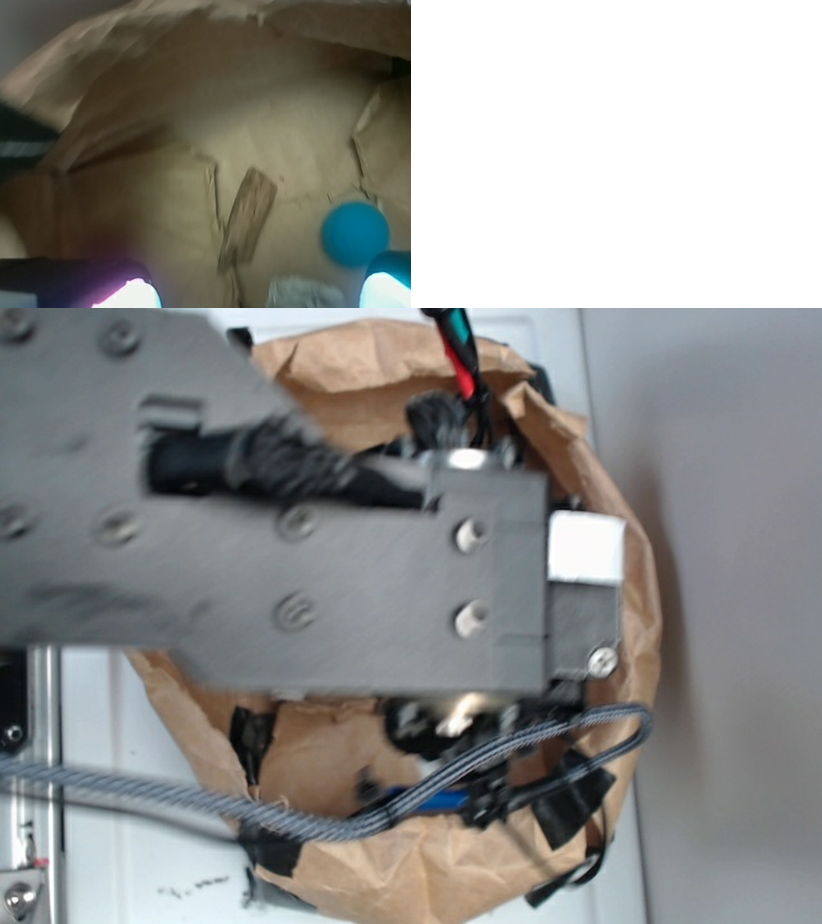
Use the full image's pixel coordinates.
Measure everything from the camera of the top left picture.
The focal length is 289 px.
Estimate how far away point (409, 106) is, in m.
0.19
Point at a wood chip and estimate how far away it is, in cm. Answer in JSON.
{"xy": [246, 217], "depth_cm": 18.2}
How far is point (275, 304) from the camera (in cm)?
16.9
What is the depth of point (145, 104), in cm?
17.4
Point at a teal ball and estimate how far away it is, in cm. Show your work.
Location: (356, 234)
Edges: (327, 255), (380, 213)
Apparent size = √((380 - 327)² + (255 - 213)²) = 68 px
Actual size ≈ 4.2 cm
Depth = focal length × actual size / apparent size = 289 × 4.2 / 68 = 17.8 cm
